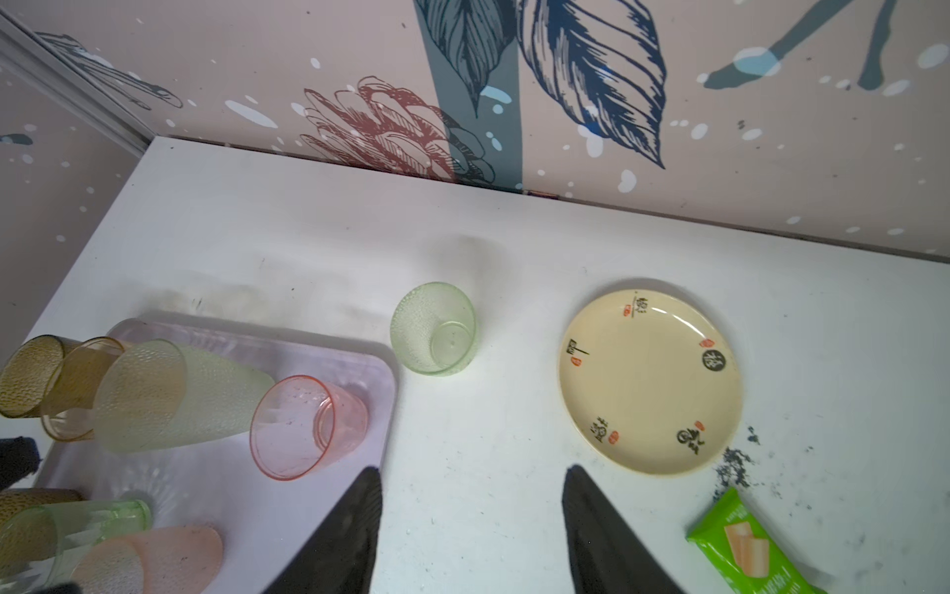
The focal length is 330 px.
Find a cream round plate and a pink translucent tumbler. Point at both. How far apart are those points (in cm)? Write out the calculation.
Cream round plate: at (651, 382), depth ~ 30.5 cm
Pink translucent tumbler: at (311, 419), depth ~ 32.9 cm
Difference in the image plane ~ 32.5 cm
Depth difference = 32.9 - 30.5 = 2.4 cm
Straight-line distance = sqrt(difference in the image plane**2 + depth difference**2) = sqrt(32.5**2 + 2.4**2) = 32.6 cm
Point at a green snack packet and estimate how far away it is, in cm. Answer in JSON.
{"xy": [734, 541], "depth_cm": 25.0}
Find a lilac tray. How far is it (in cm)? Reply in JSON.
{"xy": [203, 483], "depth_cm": 34.0}
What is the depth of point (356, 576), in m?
0.078
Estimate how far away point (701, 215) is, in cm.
35.9
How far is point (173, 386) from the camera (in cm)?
29.9
